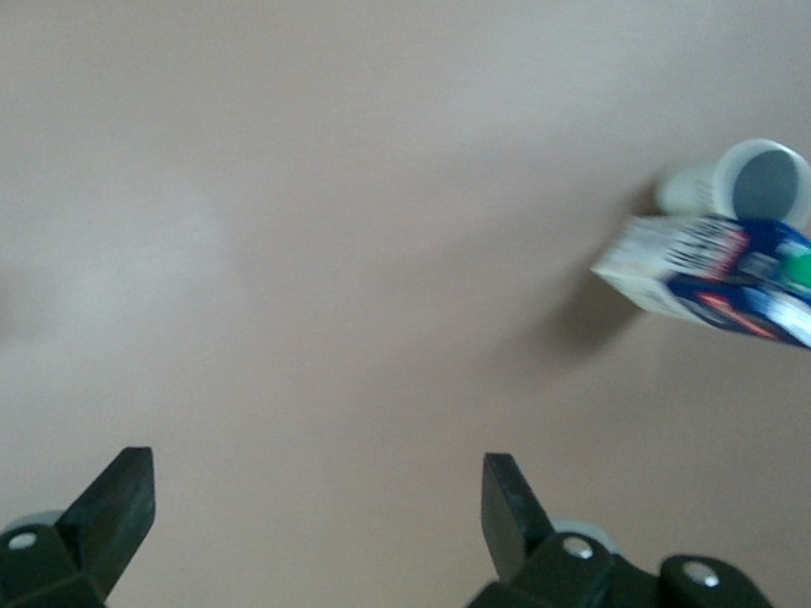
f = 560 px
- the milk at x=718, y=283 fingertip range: 405 mm.
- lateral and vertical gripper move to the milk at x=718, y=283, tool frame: Right by 296 mm, up by 30 mm.
